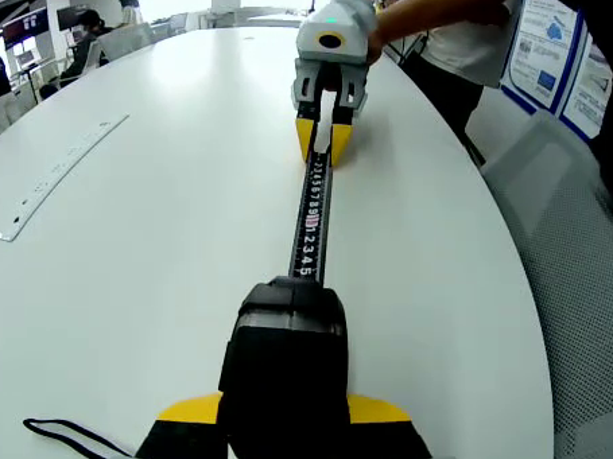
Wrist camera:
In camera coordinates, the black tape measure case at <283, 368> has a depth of 3.2 inches.
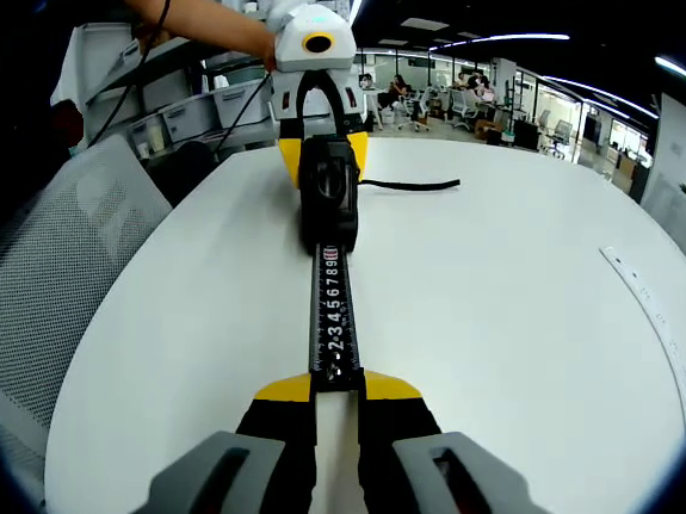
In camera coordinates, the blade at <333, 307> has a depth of 6.0 inches.
